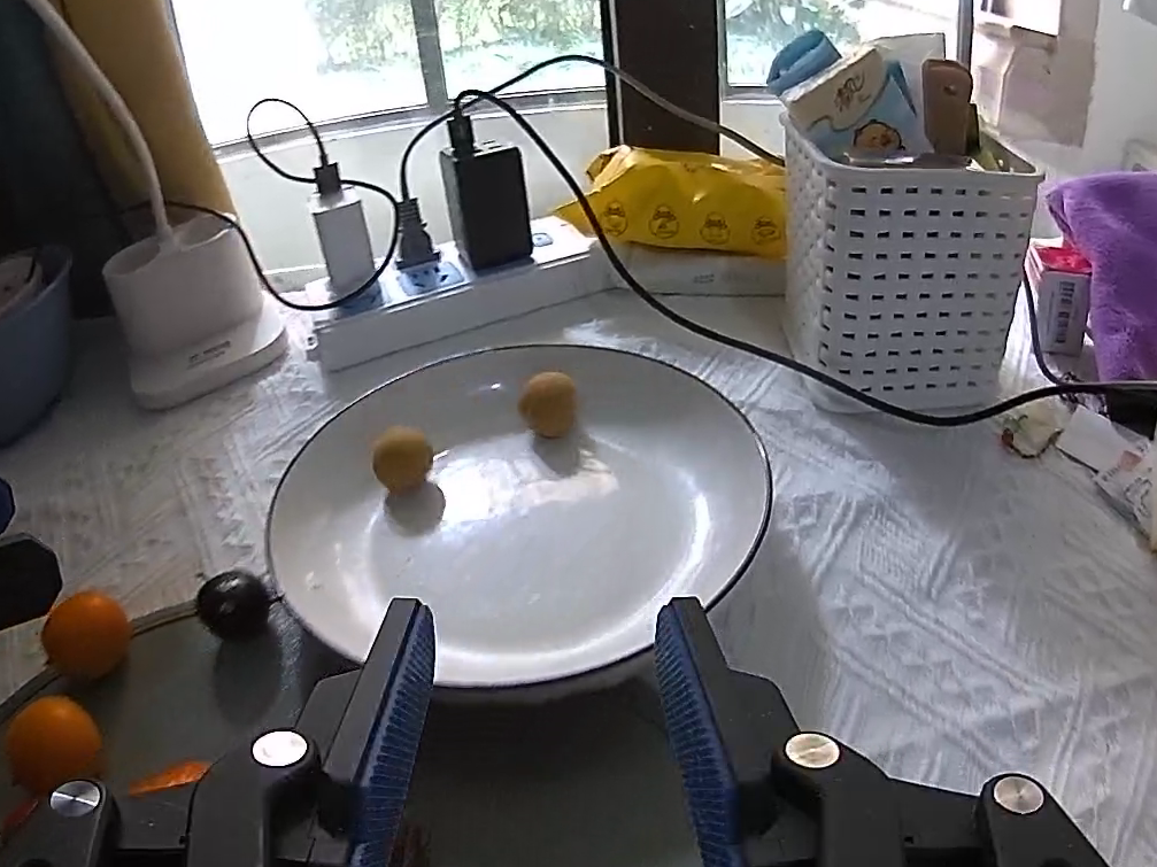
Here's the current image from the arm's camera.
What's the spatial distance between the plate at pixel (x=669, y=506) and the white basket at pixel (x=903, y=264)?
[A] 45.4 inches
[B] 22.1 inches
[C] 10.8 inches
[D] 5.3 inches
[D] 5.3 inches
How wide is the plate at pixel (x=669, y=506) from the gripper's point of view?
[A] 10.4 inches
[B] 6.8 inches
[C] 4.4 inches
[B] 6.8 inches
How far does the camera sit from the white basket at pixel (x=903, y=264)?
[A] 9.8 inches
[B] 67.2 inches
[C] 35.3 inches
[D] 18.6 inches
[A] 9.8 inches
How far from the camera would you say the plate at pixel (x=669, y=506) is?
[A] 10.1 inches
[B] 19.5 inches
[A] 10.1 inches
